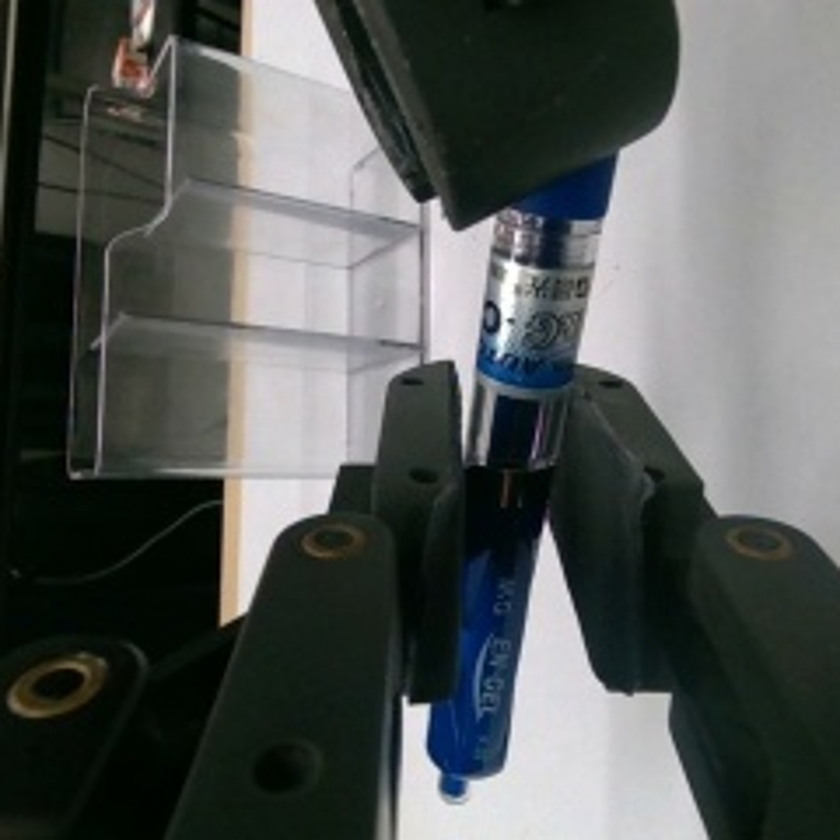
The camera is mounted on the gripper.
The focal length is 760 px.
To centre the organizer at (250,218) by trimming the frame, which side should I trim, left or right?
right
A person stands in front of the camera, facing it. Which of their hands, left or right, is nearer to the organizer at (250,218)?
right
